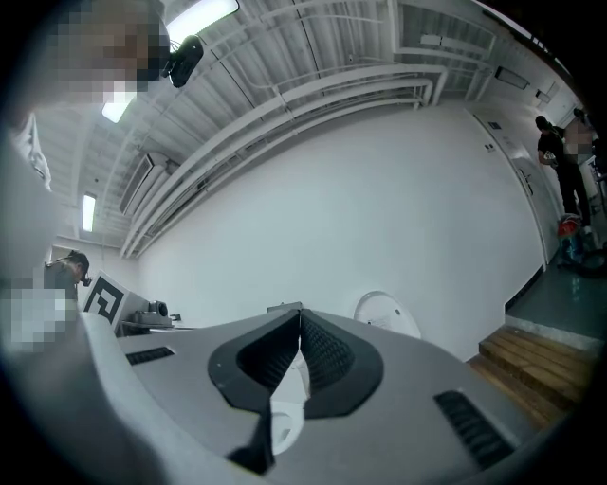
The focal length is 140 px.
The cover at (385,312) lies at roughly 2.6 feet from the camera.
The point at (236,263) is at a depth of 4.3 feet.
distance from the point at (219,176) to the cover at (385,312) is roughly 6.7 feet
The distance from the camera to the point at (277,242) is 3.9 feet.
